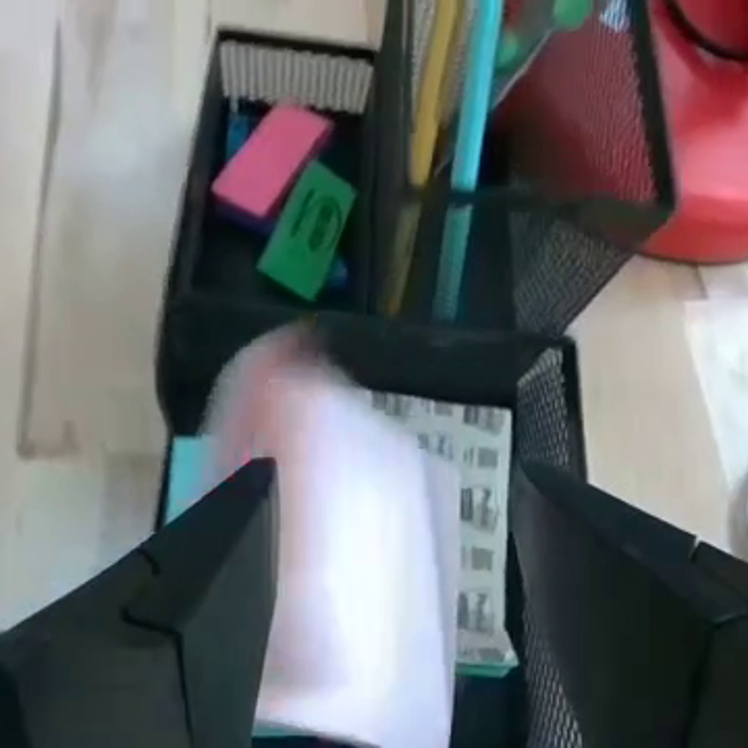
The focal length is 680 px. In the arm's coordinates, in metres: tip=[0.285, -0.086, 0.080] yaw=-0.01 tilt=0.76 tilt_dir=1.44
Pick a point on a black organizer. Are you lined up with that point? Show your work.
Black organizer: at (196, 312)
Where the gripper would land if it went straight down: (369, 533)
Error right in the image ≈ -0.043 m
Error up in the image ≈ 0.052 m
Image right, in the arm's axes = (cos(yaw), sin(yaw)) = (cos(-0.01), sin(-0.01)) = (1.000, -0.010)
Image up, in the arm's axes = (-sin(yaw), cos(yaw)) = (0.010, 1.000)
Move = error right × image right + error up × image up = -0.043 × (1.000, -0.010) + 0.052 × (0.010, 1.000) = (-0.042, 0.052) m
New position = tip + move = (0.285, -0.086) + (-0.042, 0.052) = (0.243, -0.034) m
Length of the move = √((-0.042)² + 0.052²) = 0.067 m
Lined up (within 0.02 m)? 0.067 ≥ 0.02, so no
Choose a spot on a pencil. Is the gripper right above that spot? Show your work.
Pencil: at (424, 104)
Where the gripper would land if it went straight down: (369, 533)
Error right in the image ≈ 0.012 m
Error up in the image ≈ 0.105 m
Image right, in the arm's axes = (cos(yaw), sin(yaw)) = (cos(-0.01), sin(-0.01)) = (1.000, -0.010)
Image up, in the arm's axes = (-sin(yaw), cos(yaw)) = (0.010, 1.000)
Move = error right × image right + error up × image up = 0.012 × (1.000, -0.010) + 0.105 × (0.010, 1.000) = (0.013, 0.105) m
New position = tip + move = (0.285, -0.086) + (0.013, 0.105) = (0.298, 0.019) m
Length of the move = √(0.013² + 0.105²) = 0.106 m
Lined up (within 0.02 m)? 0.106 ≥ 0.02, so no
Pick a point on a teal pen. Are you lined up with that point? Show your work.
Teal pen: at (474, 104)
Where the gripper would land if it went straight down: (369, 533)
Error right in the image ≈ 0.023 m
Error up in the image ≈ 0.100 m
Image right, in the arm's axes = (cos(yaw), sin(yaw)) = (cos(-0.01), sin(-0.01)) = (1.000, -0.010)
Image up, in the arm's axes = (-sin(yaw), cos(yaw)) = (0.010, 1.000)
Move = error right × image right + error up × image up = 0.023 × (1.000, -0.010) + 0.100 × (0.010, 1.000) = (0.024, 0.100) m
New position = tip + move = (0.285, -0.086) + (0.024, 0.100) = (0.309, 0.014) m
Length of the move = √(0.024² + 0.100²) = 0.103 m
Lined up (within 0.02 m)? 0.103 ≥ 0.02, so no
